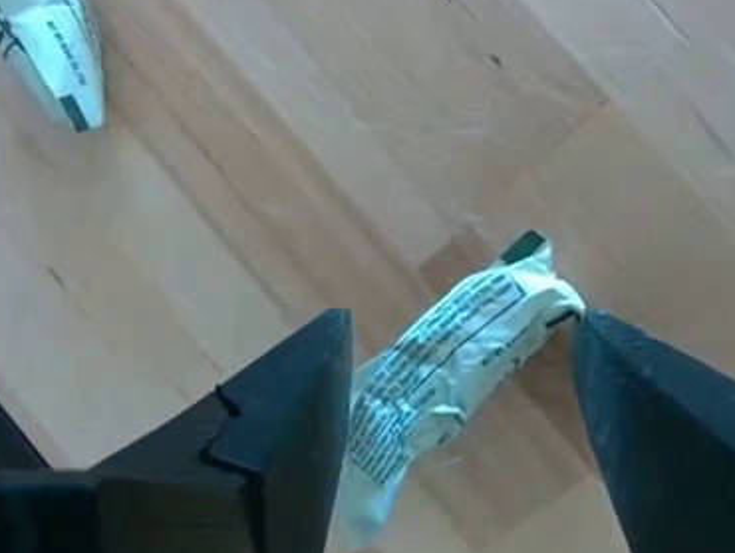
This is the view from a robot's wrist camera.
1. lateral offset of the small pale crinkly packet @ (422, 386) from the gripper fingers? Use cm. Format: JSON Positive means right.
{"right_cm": -1}
